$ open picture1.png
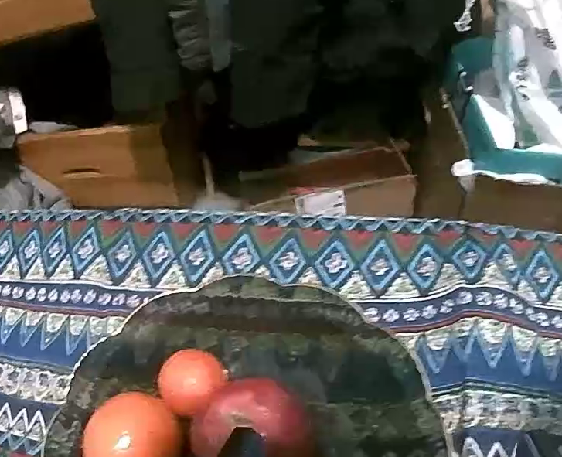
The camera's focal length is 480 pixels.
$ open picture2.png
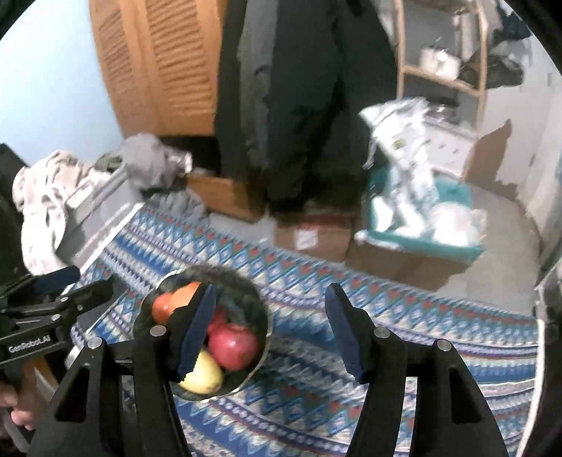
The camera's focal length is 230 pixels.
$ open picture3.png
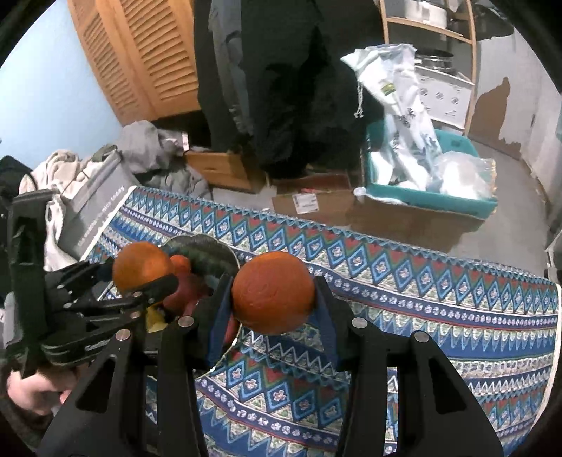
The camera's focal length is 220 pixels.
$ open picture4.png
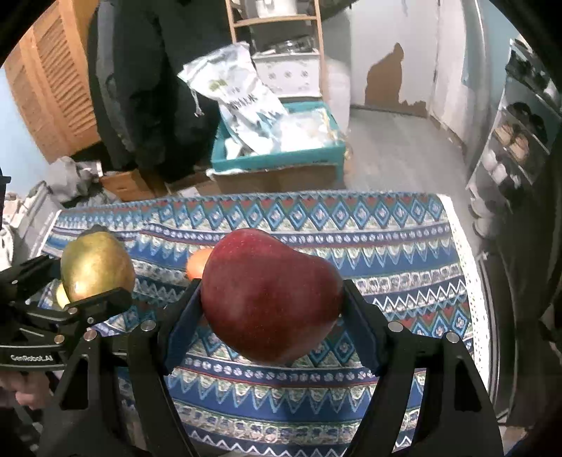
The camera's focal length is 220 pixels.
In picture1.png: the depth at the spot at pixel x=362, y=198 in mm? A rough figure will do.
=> About 729 mm
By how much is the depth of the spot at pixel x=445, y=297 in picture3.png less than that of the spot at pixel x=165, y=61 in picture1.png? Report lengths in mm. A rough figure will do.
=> 355 mm
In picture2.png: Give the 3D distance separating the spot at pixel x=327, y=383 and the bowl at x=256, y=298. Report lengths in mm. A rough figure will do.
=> About 174 mm
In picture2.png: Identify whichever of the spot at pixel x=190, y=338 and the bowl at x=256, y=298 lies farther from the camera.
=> The bowl at x=256, y=298
